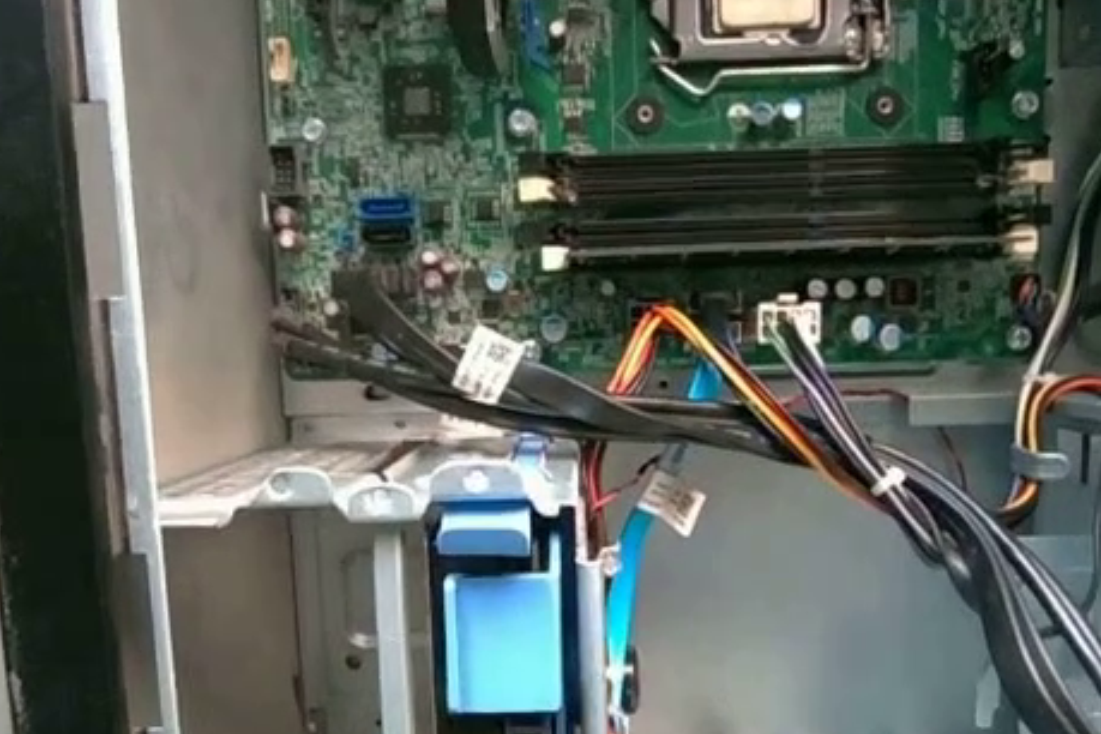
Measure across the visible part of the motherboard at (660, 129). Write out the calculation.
Physical span ≈ 24.4 cm
Opposite edges: (267, 129), (1044, 129)
Span in the image = 1044 - 267 = 777 px
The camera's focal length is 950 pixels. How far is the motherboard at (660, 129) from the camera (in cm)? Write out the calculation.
Distance = focal length · physical span / span in the image = 950 · 24.4 / 777 = 29.8 cm
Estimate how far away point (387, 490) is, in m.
0.173
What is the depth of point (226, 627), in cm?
26.3
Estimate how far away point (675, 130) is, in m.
0.297
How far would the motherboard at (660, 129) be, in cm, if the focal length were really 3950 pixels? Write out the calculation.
Distance = focal length · physical span / span in the image = 3950 · 24.4 / 777 = 124.0 cm
